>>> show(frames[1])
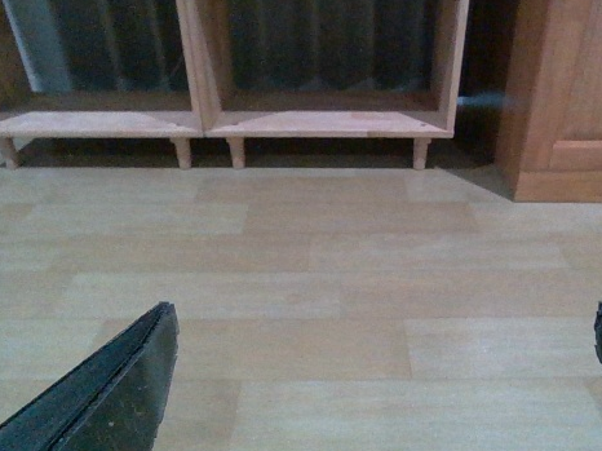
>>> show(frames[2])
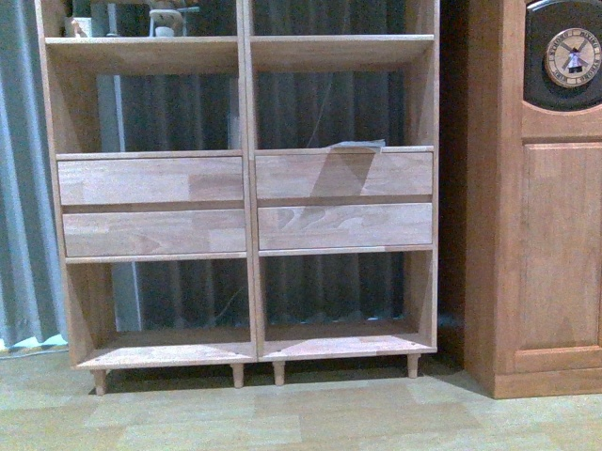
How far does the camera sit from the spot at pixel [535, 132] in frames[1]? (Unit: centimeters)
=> The camera is 107.1 cm from the spot at pixel [535, 132] in frames[1].
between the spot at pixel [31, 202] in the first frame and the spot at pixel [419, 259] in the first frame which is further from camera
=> Looks like the spot at pixel [31, 202] in the first frame.
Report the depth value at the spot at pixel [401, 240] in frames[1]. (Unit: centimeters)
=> I'd say 102.9 cm.
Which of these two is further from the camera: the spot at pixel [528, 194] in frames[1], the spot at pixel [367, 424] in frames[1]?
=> The spot at pixel [528, 194] in frames[1] is further.
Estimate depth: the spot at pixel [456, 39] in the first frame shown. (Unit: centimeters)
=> Looks like 113.4 cm.
